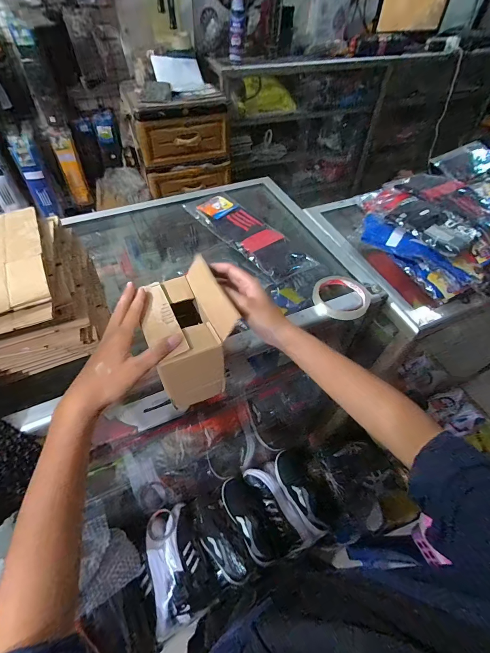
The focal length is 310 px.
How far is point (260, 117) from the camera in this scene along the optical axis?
174.5 centimetres

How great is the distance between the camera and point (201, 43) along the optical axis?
156.5 centimetres

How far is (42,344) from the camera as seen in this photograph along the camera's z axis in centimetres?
40.4

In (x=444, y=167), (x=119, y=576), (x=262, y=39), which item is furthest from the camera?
(x=262, y=39)

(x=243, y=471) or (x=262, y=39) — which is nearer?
(x=243, y=471)

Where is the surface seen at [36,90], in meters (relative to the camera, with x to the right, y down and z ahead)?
(-0.928, -1.054, 1.399)

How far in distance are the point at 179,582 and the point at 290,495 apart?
395mm

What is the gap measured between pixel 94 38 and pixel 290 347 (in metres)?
1.754

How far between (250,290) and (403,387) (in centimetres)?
121.8

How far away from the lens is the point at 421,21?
1.929 metres

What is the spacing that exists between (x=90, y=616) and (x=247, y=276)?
0.863 metres

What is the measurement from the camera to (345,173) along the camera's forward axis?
216.0 centimetres

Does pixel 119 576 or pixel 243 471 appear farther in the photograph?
pixel 243 471

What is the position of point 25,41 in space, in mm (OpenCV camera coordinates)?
(-883, -1147, 1265)

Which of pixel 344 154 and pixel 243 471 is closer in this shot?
pixel 243 471

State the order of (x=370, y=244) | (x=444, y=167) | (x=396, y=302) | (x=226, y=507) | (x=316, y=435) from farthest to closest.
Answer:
(x=316, y=435) > (x=226, y=507) > (x=444, y=167) > (x=370, y=244) > (x=396, y=302)

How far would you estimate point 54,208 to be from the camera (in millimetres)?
1640

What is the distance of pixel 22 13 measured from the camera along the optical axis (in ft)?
3.995

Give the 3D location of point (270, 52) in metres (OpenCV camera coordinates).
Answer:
(0.126, -1.369, 1.567)

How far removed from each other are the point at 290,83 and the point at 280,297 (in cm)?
166.4

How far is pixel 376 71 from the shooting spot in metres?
1.758

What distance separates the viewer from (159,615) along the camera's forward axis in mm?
850

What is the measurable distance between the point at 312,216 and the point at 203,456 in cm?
84.6
